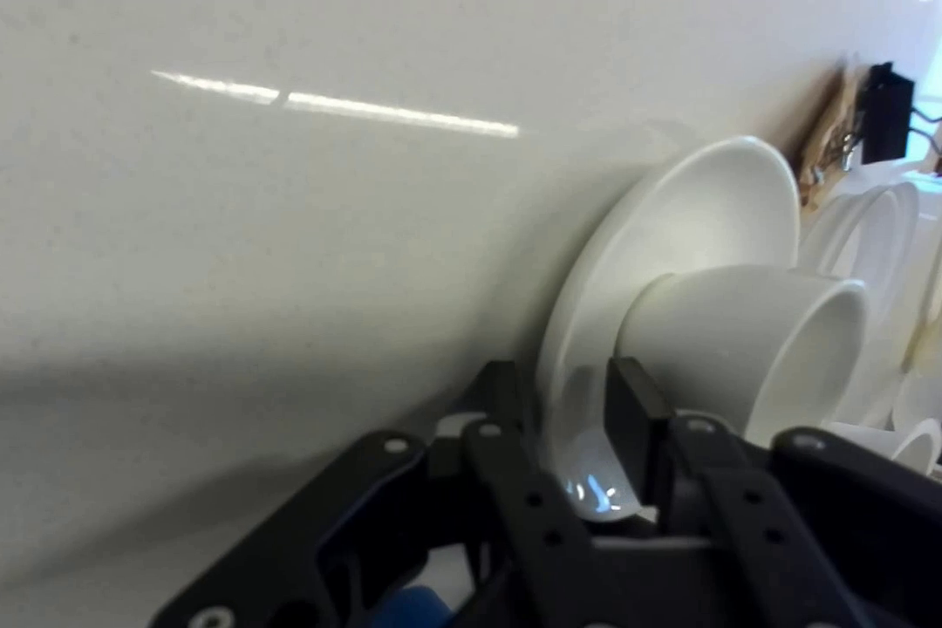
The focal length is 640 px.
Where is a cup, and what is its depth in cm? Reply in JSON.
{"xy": [741, 334], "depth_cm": 15.6}
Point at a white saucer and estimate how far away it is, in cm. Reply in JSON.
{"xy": [706, 216], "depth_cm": 18.8}
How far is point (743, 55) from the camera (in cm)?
18.9
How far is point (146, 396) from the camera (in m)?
0.113
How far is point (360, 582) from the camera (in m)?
0.104
